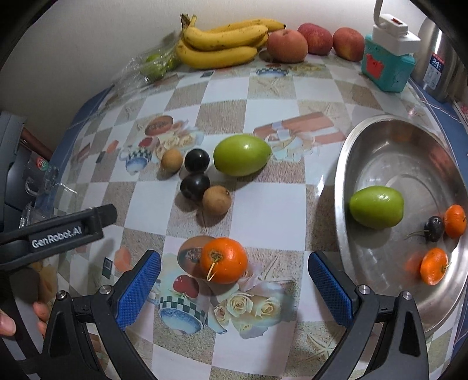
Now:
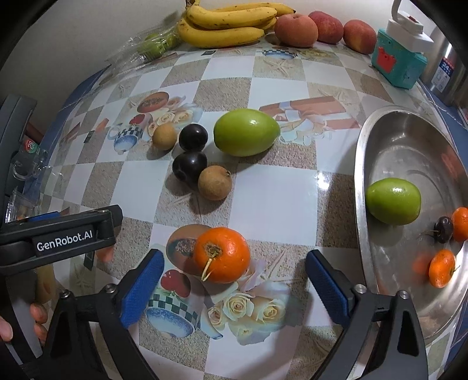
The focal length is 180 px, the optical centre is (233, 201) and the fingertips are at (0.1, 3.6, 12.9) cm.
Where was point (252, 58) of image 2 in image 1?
[247, 79]
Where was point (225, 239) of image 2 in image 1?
[225, 247]
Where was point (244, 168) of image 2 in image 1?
[242, 186]
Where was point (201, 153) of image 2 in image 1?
[204, 175]
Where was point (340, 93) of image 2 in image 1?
[328, 107]
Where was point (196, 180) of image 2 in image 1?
[201, 198]
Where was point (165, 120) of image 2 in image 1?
[171, 143]
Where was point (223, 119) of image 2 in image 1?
[221, 145]
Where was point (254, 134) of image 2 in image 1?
[248, 157]
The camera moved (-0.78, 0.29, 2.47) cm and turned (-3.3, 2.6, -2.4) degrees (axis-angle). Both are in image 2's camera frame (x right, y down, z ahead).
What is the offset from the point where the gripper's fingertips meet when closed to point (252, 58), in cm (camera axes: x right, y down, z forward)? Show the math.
Match in image 1: (247, 79)
Lens distortion: too large to triangulate
Estimated depth ≈ 19.6 cm
Right of the camera ≈ 2.8 cm
Down from the camera ≈ -20.5 cm
Offset = (right, down, depth) - fingertips = (2.8, -20.5, 19.6) - (0.1, 3.6, 12.9) = (2.7, -24.1, 6.7) cm
Between the fingers? no
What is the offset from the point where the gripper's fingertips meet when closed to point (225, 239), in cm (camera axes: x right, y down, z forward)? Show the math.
Match in image 1: (225, 247)
Lens distortion: small
With the camera's turn undone = (225, 247) rotated by (3.3, -2.6, 2.4) degrees = (215, 236)
Parallax in x = 215 - 225 = -10 px
Pixels from centre = 215 - 233 = -18 px
Depth = (focal length × move right - pixels from centre × move ahead) / parallax = (180 × (-0.78) - (-18) × 2.47) / (-10) = (-140.4 - (-44.46)) / (-10) = -95.94 / (-10) = 9.6 cm
Right of the camera = (x - centre x) × depth / focal length = (225 - 233) × 9.6 / 180 = -0.4 cm
Down from the camera = (y - centre y) × depth / focal length = (239 - 201) × 9.6 / 180 = 2.0 cm
Offset = (right, down, depth) - fingertips = (-0.4, 2.0, 9.6) - (0.1, 3.6, 12.9) = (-0.5, -1.6, -3.3) cm
Between the fingers? no
